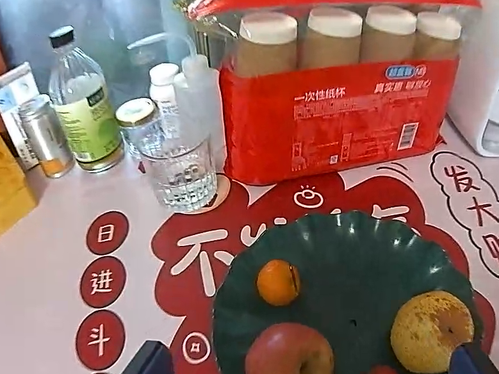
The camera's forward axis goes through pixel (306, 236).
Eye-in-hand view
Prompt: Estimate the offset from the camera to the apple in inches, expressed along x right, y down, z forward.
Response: (-0.5, 3.4, 10.7)

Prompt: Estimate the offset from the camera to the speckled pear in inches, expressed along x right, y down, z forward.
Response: (3.8, 2.8, 11.3)

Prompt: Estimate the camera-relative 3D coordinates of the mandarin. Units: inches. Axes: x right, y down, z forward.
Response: (-0.9, 1.4, 13.4)

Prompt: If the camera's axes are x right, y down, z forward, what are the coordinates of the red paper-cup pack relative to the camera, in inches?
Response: (1.5, -5.1, 16.4)

